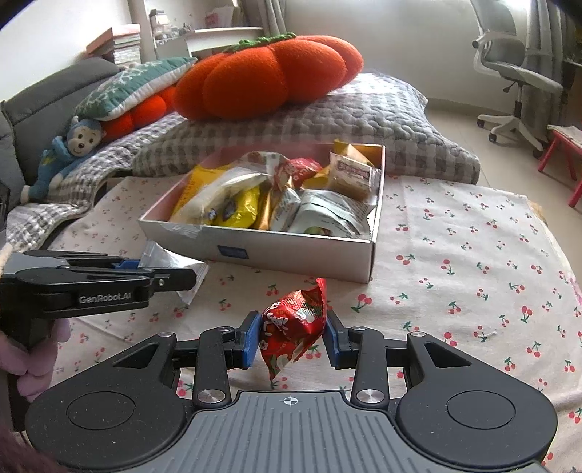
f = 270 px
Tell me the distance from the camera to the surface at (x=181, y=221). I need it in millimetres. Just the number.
250
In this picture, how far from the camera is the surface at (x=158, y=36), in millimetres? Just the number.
1093
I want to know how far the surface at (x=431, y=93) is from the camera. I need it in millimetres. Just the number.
1666
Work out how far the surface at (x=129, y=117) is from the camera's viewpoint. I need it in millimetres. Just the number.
627
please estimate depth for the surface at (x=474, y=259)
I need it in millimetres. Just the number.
221
